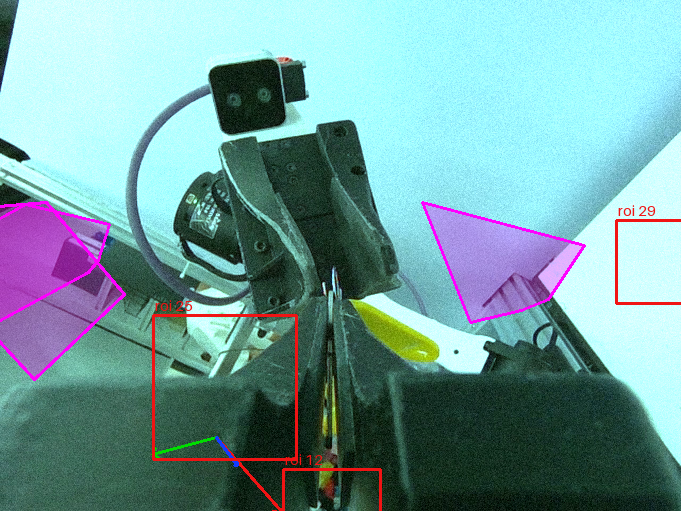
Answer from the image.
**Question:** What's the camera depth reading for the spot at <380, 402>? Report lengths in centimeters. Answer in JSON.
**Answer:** {"result_cm": 4}

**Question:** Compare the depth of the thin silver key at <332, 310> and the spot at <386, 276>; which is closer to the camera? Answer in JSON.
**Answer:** {"result": "thin silver key at <332, 310>"}

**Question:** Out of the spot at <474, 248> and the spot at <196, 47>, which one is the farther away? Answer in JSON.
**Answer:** {"result": "spot at <474, 248>"}

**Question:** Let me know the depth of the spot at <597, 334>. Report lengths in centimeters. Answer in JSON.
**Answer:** {"result_cm": 57}

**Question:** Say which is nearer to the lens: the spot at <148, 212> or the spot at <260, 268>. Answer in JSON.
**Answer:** {"result": "spot at <260, 268>"}

